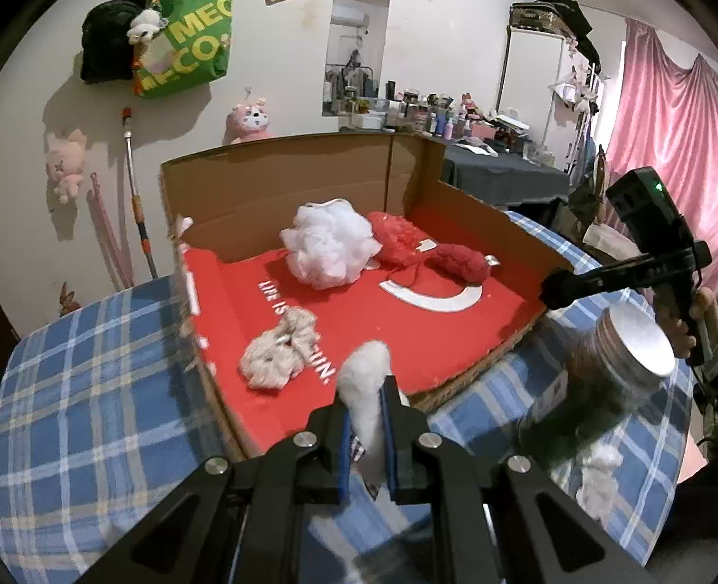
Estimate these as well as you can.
Between the spot at pixel x=567, y=176 and the spot at pixel x=293, y=109, how far is it? Use mm. Answer: ~1518 mm
distance camera the spot at pixel x=385, y=135
Use mm. Answer: ~340 mm
the camera and the spot at pixel x=293, y=109 less than 640 mm apart? Write 1 for yes and 0 for no. Answer: 0
Compute the norm of the vector from the spot at pixel x=597, y=180 to the spot at pixel x=254, y=264. Use mm. Answer: ~2235 mm
Find the depth of the spot at pixel x=254, y=264. Use mm. Answer: ~323 mm
In terms of depth, which comes first from the camera: the spot at pixel x=212, y=297 or the spot at pixel x=597, y=180? Answer: The spot at pixel x=212, y=297
Determine whether the spot at pixel x=472, y=207 is positioned at a distance of less than 500 mm from the camera. Write 1 for yes and 0 for no. Answer: 1
Is the gap between the camera and the spot at pixel x=567, y=176 smaller than 570 mm? Write 1 for yes and 0 for no. Answer: 0
